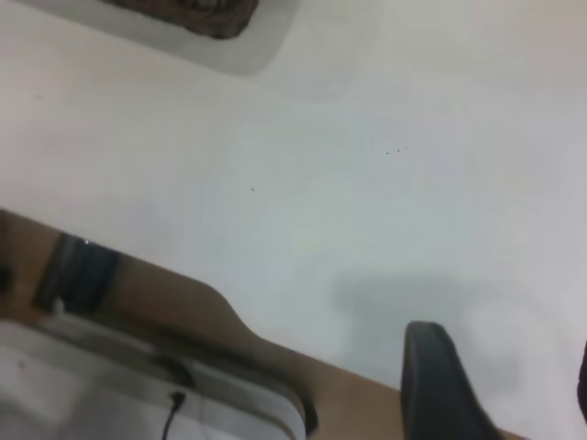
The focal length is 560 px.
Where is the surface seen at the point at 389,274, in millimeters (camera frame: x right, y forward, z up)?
(79, 437, -39)

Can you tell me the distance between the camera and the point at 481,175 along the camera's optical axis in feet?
1.437

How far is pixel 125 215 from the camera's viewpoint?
455mm

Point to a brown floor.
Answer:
[184, 312]

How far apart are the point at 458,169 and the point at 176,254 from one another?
23.3 cm

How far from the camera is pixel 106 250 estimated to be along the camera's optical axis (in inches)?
18.15

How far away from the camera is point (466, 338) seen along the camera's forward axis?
42.9 cm

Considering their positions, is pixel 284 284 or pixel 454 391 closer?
pixel 454 391

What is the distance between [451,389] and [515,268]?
366 mm

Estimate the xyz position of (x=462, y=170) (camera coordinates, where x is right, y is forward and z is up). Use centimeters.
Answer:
(13.6, 43.9, 4.2)

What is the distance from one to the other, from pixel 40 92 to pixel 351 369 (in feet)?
1.115

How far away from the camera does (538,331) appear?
0.426 meters

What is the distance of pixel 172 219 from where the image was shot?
45.2cm

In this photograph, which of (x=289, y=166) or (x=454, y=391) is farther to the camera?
(x=289, y=166)

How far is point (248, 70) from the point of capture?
457mm

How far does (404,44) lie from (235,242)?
8.21 inches

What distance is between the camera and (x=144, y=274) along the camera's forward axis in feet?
1.490
